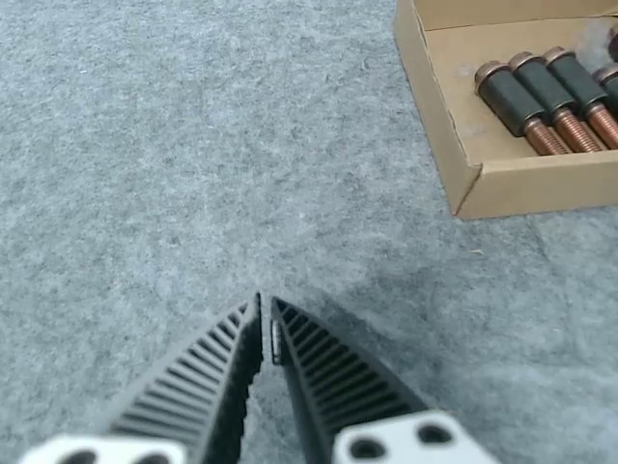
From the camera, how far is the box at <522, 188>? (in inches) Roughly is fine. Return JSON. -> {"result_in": 7}
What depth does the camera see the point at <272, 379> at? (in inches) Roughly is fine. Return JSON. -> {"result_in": 7}
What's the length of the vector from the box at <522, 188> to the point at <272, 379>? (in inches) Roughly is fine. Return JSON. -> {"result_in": 5}
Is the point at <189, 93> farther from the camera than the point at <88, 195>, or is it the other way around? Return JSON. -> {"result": "point at <189, 93>"}
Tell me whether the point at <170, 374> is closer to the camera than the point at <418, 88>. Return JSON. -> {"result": true}
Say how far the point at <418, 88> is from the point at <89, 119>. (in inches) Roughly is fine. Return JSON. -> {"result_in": 8}
